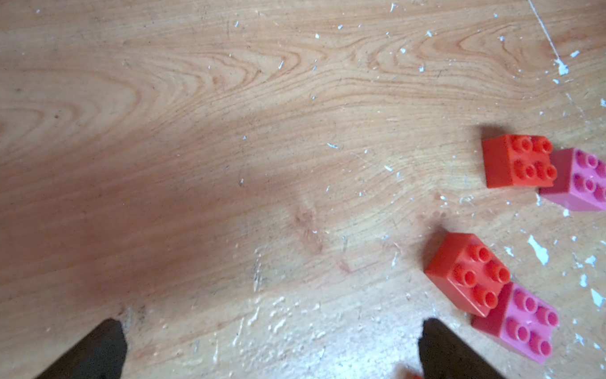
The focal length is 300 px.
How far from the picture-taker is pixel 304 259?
6.89 inches

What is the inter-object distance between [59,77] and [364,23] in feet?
0.627

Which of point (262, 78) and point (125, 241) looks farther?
point (262, 78)

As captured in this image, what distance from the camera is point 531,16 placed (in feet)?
0.830

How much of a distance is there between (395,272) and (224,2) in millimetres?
188

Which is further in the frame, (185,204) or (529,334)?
(529,334)

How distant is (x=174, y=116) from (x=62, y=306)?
104 mm

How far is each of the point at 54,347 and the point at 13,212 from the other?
0.209 ft

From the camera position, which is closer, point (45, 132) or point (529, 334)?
point (45, 132)

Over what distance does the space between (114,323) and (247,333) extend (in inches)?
3.31

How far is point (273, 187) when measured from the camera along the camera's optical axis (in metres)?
0.174

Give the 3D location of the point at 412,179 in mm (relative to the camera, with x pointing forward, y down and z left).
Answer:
(203, -7, -69)

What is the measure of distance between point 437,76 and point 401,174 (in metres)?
0.075

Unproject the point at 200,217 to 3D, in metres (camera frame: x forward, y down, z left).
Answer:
(0.159, 0.014, 0.057)

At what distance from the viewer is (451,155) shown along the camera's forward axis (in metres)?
0.215

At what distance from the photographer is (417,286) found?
0.643 ft

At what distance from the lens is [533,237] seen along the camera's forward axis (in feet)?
0.746

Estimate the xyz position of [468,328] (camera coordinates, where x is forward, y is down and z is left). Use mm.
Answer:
(204, 79, -100)

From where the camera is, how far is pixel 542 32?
0.254 metres

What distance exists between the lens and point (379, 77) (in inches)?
8.04

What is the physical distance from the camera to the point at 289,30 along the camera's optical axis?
0.616 ft
